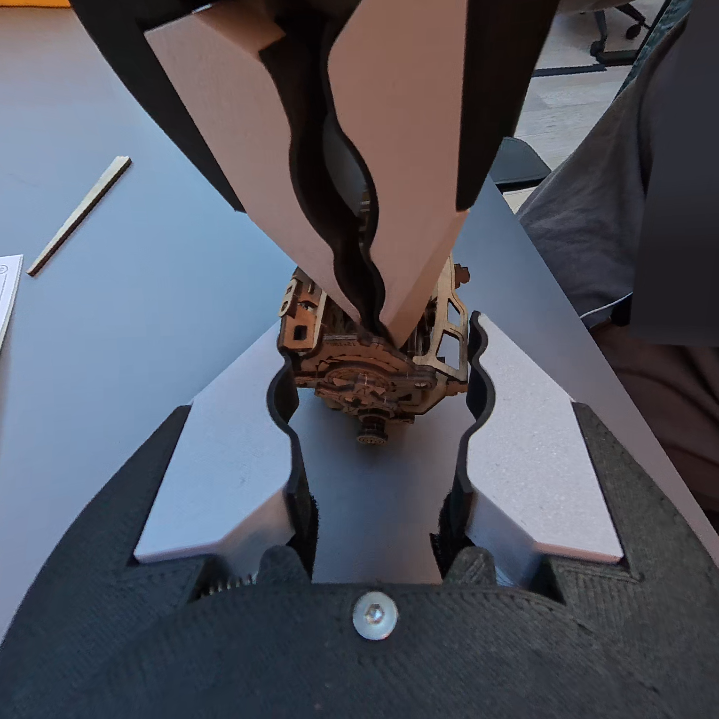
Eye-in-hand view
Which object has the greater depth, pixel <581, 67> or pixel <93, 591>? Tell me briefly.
Pixel <581, 67> is further.
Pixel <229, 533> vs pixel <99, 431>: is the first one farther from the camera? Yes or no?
no
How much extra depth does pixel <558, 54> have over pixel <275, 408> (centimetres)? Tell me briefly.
Pixel <558, 54> is 181.5 cm farther back.
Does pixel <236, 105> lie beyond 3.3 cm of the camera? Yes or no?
yes
